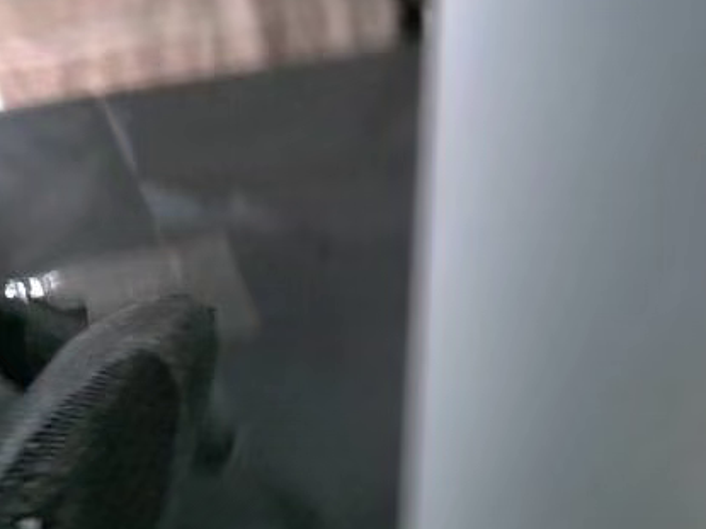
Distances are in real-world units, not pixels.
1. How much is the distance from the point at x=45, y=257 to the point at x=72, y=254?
0.011 m
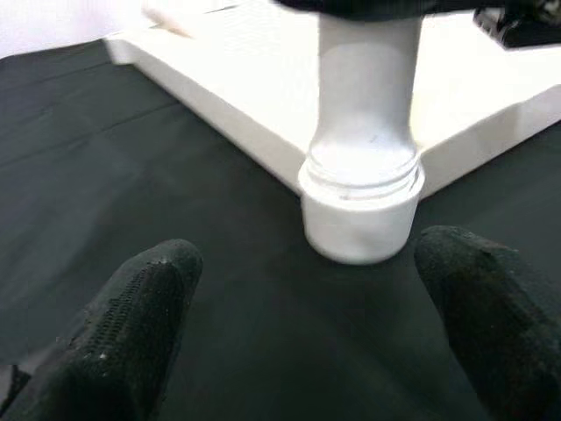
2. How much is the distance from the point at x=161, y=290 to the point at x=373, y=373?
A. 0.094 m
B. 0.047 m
A. 0.094 m
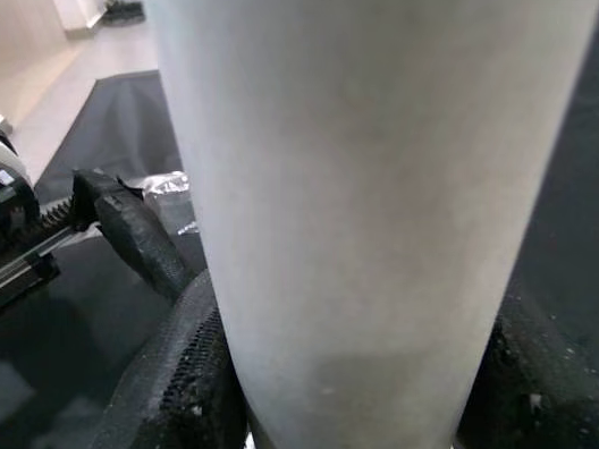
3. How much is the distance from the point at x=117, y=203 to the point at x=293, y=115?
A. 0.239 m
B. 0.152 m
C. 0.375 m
B. 0.152 m
